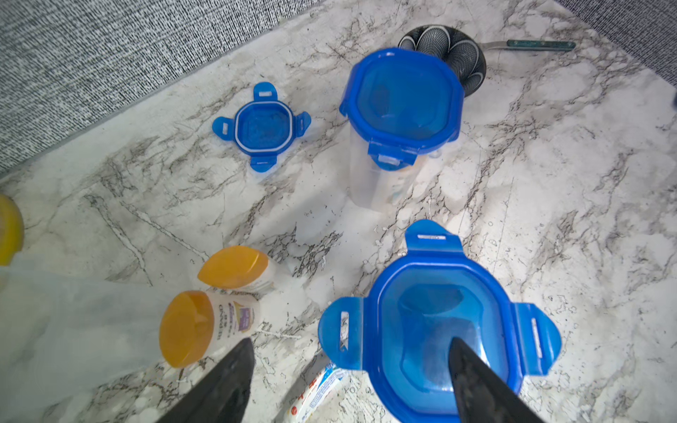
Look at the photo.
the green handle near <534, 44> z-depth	37.2 cm
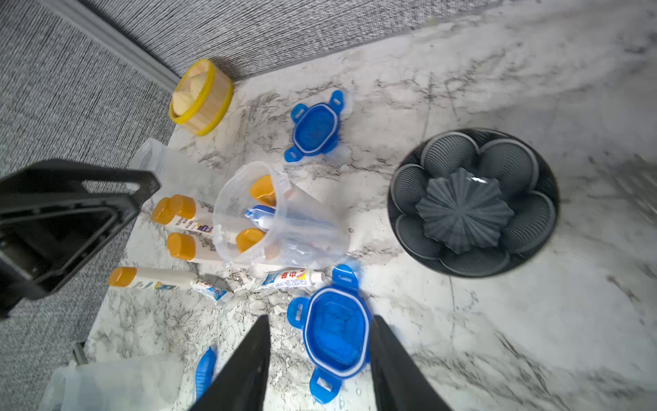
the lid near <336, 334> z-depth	25.9 cm
